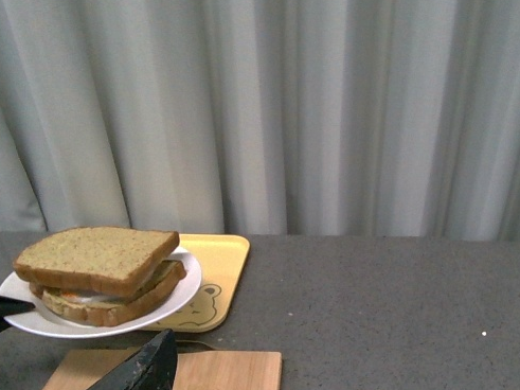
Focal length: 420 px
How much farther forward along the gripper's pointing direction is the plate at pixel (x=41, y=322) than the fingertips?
Still 0.236 m.

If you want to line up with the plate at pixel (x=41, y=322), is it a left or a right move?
left

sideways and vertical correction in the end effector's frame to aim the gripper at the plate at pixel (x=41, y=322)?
Move the gripper 0.264 m to the left and 0.197 m down.

